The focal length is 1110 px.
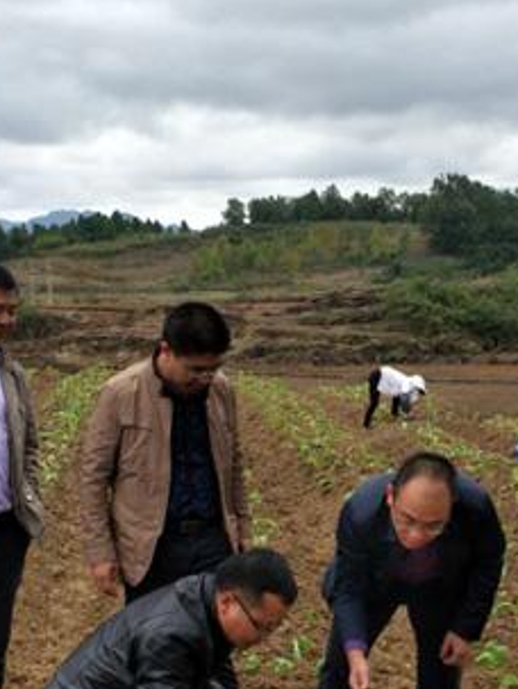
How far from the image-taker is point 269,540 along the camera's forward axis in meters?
9.23

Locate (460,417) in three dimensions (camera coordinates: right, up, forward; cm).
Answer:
(363, -131, 1975)

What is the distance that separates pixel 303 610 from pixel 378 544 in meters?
3.54

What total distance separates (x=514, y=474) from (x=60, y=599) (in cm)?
552

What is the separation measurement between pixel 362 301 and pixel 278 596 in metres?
48.1

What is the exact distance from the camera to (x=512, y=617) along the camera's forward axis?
22.6 ft

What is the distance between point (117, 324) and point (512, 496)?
3548 centimetres

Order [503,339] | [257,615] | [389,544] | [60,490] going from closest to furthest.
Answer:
[257,615] < [389,544] < [60,490] < [503,339]

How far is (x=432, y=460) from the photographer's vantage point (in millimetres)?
3436

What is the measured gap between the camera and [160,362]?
3988 mm

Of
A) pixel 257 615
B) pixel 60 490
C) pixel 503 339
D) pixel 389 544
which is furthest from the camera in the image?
pixel 503 339

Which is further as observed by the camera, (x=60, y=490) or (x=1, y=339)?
(x=60, y=490)

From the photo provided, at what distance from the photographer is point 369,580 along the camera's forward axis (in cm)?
389

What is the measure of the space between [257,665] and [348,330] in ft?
120

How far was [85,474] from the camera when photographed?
4.10 m

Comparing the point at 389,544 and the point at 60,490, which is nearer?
the point at 389,544

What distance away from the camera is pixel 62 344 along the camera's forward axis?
126ft

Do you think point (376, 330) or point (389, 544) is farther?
point (376, 330)

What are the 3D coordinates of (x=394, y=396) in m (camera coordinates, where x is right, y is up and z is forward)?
(2.10, -0.82, 17.09)

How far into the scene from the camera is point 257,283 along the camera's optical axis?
73.3 m

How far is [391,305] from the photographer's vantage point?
46356mm

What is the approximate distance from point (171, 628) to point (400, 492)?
0.83 metres

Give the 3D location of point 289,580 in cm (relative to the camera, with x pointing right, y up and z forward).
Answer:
(9, -69, 316)
